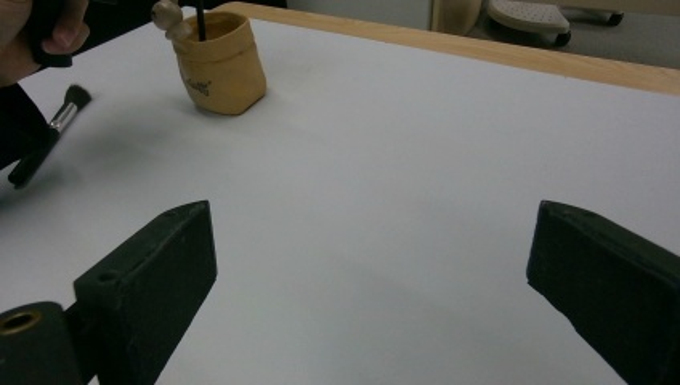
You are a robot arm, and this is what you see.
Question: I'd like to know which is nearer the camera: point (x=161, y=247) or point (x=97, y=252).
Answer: point (x=161, y=247)

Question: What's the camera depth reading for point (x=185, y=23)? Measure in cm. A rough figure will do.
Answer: 31

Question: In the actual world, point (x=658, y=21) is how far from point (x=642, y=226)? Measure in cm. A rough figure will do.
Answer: 211

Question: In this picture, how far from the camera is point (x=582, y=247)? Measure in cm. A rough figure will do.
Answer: 8

